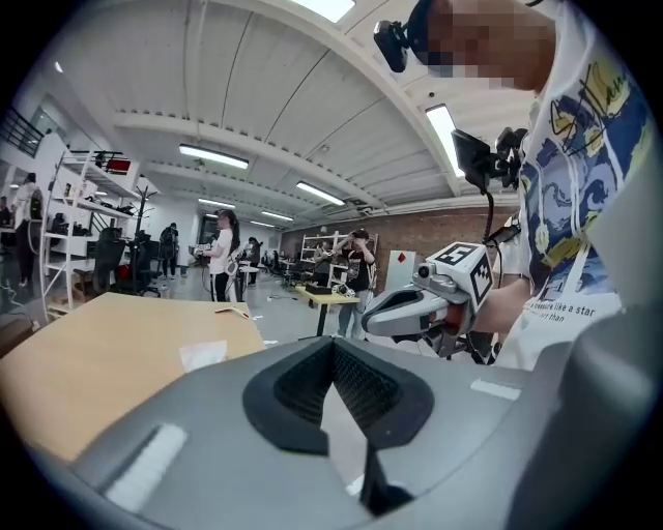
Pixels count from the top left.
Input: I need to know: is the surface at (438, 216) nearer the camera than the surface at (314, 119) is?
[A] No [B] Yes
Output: A
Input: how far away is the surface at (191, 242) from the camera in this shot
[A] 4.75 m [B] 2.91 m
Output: A
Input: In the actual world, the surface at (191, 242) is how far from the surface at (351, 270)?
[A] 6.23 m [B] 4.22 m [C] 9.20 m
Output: A
